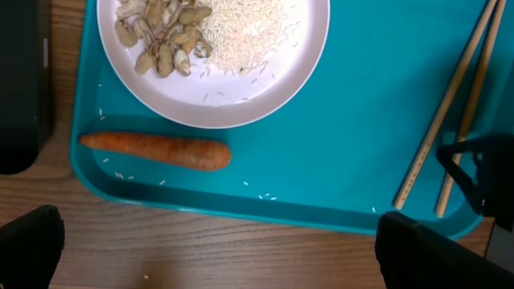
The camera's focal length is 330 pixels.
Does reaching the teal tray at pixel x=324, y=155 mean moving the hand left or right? Right.
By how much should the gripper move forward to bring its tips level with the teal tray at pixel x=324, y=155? 19.5 cm.
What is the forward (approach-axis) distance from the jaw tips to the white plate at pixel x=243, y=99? 19.7 cm.
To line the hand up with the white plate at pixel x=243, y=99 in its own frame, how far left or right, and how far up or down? Right: 2.0 cm and down: 5.2 cm.
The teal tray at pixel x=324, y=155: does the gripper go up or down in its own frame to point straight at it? Down.
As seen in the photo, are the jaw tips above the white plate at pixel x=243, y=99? No.
